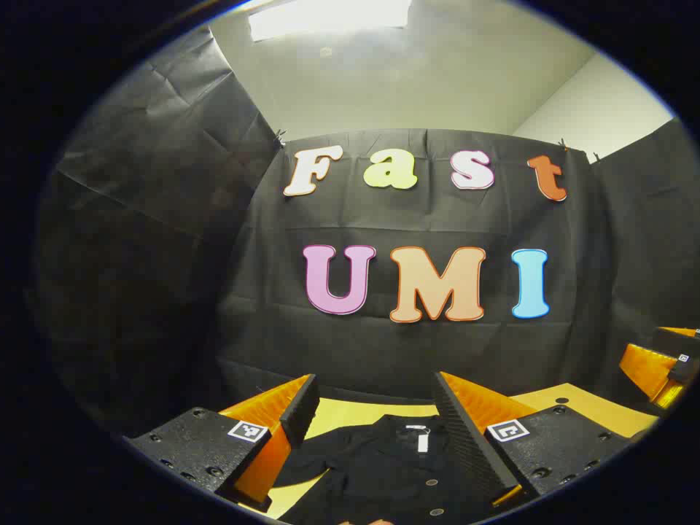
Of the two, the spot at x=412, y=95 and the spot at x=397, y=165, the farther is the spot at x=412, y=95.
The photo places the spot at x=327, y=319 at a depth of 84 centimeters.
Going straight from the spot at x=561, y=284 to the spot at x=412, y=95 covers 199 centimeters.
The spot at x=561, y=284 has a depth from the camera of 57 centimeters.
